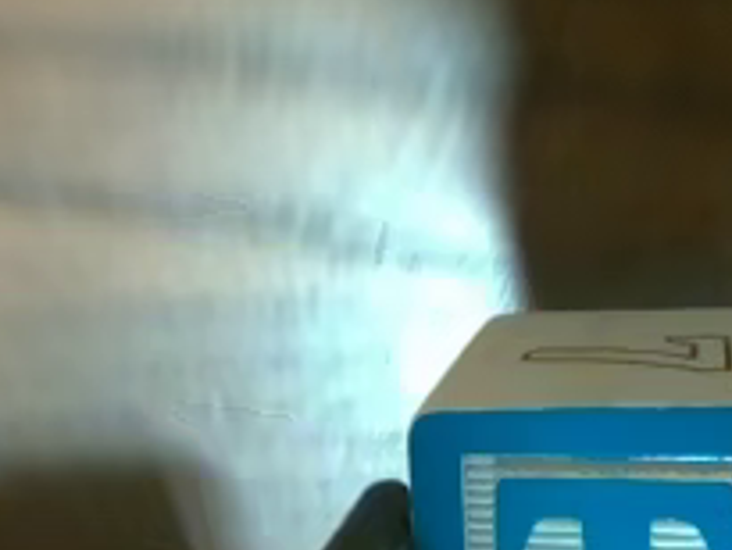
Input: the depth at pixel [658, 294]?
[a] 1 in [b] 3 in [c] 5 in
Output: c
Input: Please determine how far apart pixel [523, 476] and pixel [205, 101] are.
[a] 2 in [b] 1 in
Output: a
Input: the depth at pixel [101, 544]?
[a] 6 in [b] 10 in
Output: a
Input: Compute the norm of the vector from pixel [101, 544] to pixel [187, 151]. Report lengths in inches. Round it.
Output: 2 in
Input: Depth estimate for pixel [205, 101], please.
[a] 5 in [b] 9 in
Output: a
